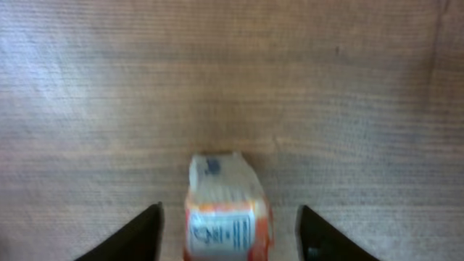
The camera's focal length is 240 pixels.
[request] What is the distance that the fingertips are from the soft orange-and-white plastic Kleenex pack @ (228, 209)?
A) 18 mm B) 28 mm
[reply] B
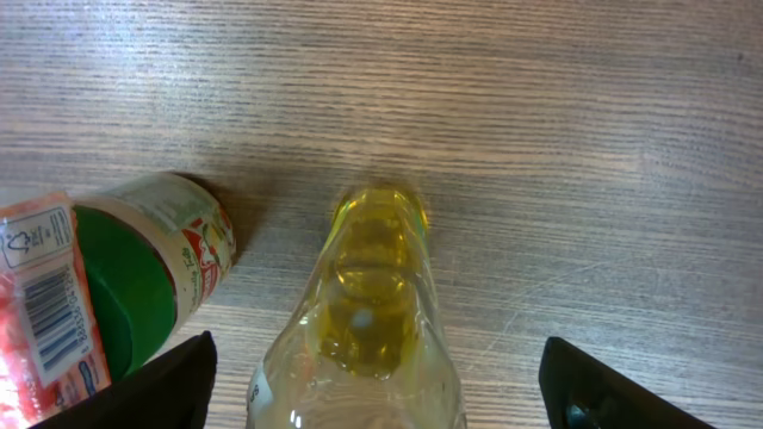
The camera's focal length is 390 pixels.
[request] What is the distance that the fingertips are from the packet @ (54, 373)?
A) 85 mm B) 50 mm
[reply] A
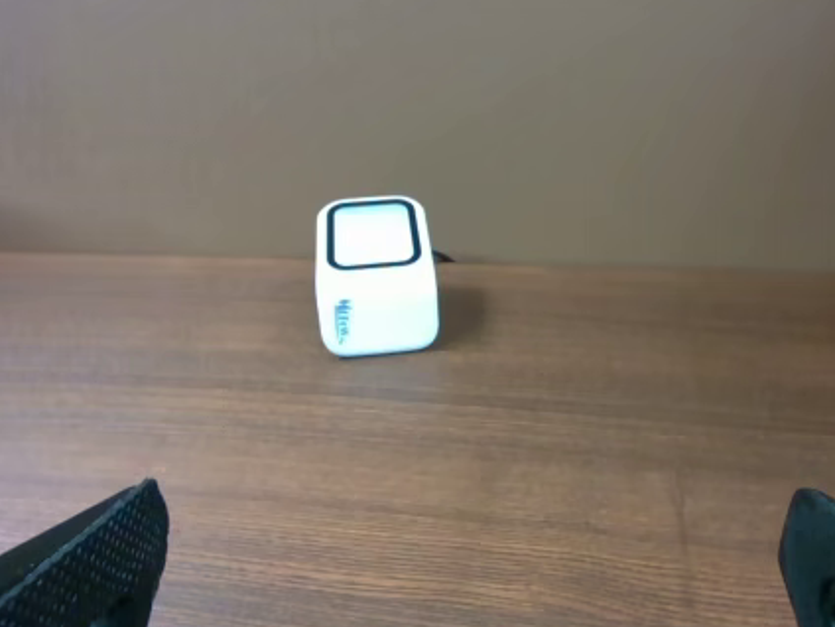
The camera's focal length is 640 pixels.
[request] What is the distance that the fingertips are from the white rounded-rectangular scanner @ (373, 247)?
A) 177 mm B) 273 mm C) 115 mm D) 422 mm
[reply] D
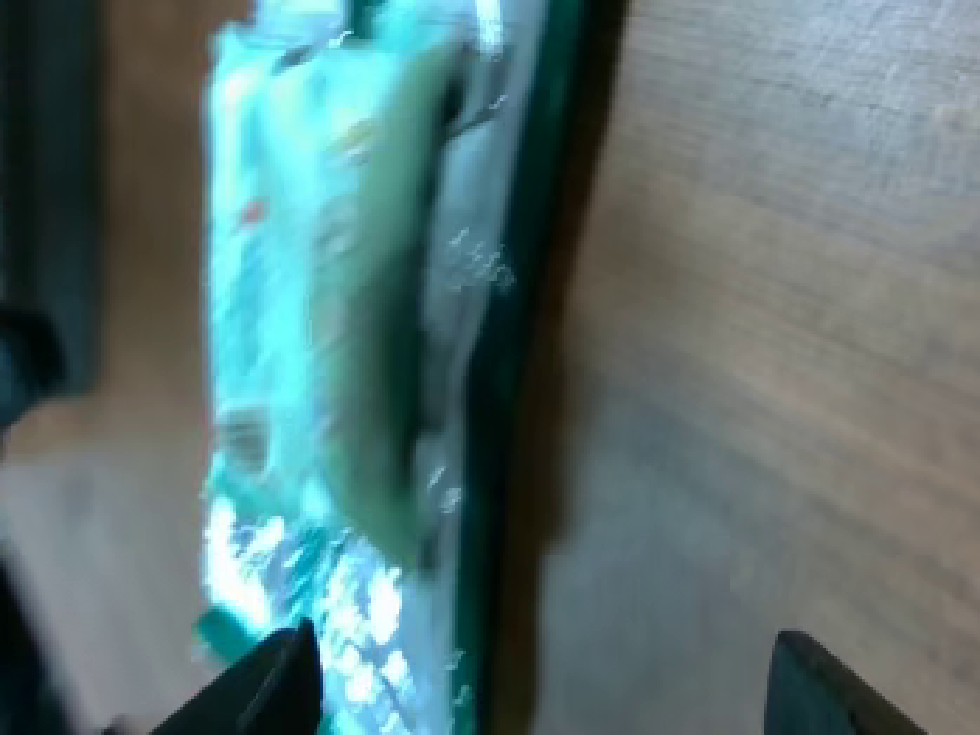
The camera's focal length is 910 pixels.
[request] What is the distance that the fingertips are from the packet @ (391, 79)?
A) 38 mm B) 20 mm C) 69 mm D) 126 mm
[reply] D
